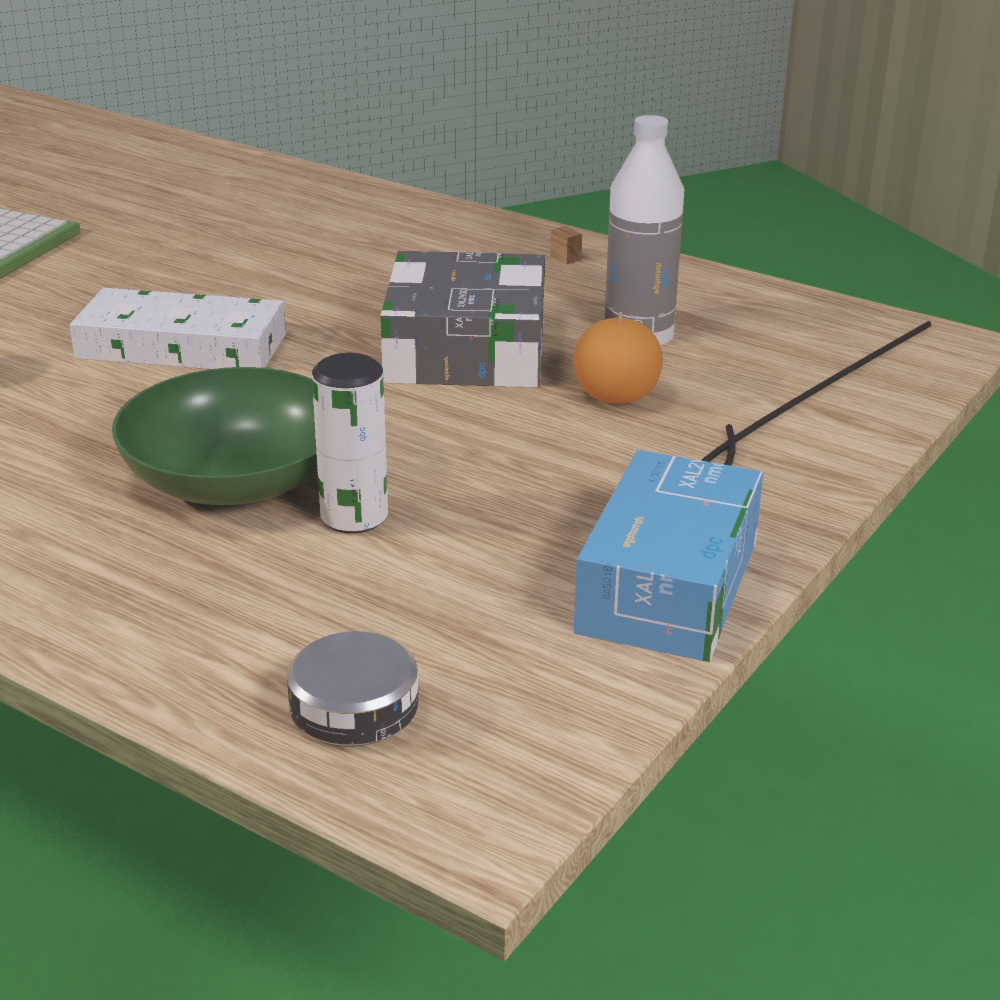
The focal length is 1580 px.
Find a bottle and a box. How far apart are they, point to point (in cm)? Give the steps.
Bottle: pixel (645, 233), depth ≈ 145.0 cm
Box: pixel (668, 555), depth ≈ 108.7 cm
Difference across the image ≈ 28.4 cm
Depth difference = 145.0 − 108.7 = 36.3 cm
Straight-line distance = √(difference across the image² + depth difference²) = √(28.4² + 36.3²) = 46.1 cm
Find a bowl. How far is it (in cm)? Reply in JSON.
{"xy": [221, 434], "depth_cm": 134.2}
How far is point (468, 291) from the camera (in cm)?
145.2
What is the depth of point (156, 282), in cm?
163.3
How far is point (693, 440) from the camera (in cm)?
135.7
